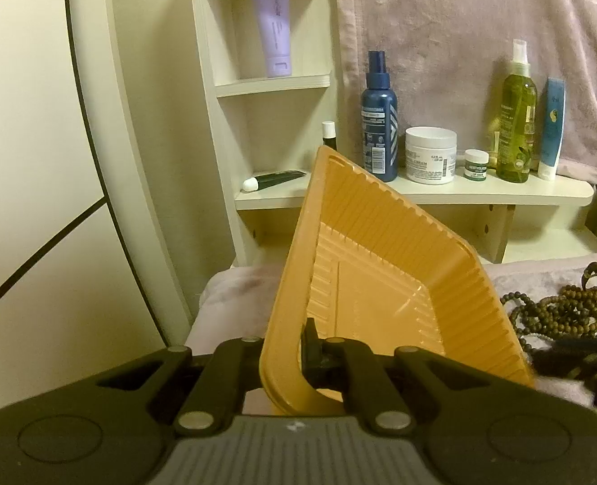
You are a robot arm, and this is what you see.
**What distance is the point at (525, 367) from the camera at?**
193 mm

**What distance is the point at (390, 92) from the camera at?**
331 mm

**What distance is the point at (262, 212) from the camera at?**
455 mm

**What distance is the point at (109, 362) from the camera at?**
431 mm

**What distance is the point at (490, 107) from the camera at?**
353 mm

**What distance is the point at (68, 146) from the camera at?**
352 mm

